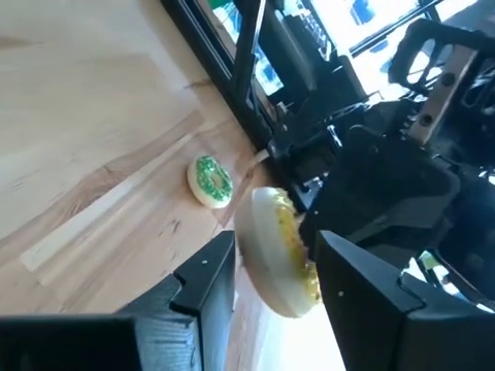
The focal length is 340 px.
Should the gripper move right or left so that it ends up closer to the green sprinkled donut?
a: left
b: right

a: left

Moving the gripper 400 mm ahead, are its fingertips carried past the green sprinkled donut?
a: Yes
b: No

a: Yes

